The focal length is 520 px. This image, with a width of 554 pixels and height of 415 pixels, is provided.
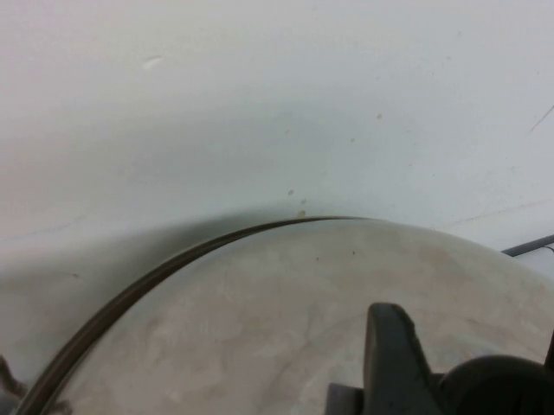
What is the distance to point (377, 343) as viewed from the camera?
9.3cm

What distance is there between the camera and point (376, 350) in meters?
0.09

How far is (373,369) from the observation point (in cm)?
8.5

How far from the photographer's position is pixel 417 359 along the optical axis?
0.290 ft

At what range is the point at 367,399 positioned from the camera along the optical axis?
7.8 cm

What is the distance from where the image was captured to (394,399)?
0.08 metres

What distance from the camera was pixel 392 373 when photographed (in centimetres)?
8.3

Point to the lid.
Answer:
(285,319)
